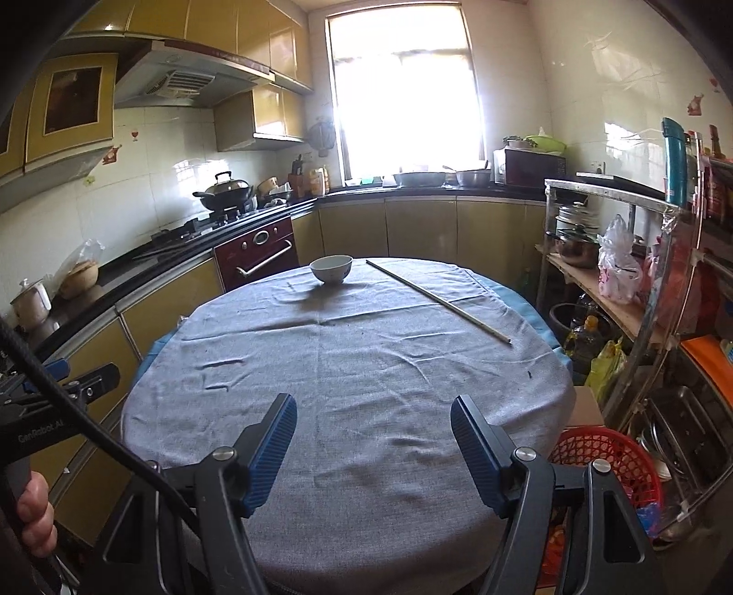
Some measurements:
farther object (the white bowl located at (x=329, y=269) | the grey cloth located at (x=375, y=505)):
The white bowl
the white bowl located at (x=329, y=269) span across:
101 mm
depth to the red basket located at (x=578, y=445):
316 mm
